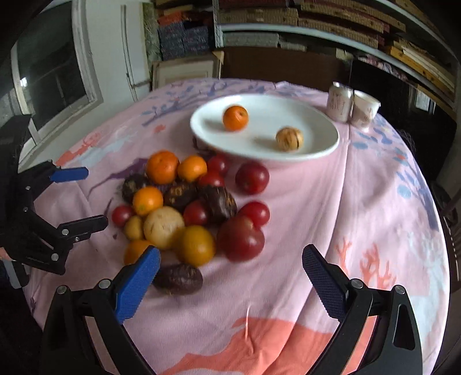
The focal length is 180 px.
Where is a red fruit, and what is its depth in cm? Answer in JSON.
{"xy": [241, 240], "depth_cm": 13.5}
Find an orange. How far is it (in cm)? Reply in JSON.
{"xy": [162, 164], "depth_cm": 20.2}
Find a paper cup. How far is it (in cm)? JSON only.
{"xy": [365, 107], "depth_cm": 27.4}
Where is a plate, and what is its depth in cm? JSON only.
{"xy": [269, 112], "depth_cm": 34.4}
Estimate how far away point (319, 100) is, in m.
0.431
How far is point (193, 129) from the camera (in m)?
0.246
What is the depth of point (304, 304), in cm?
12.2
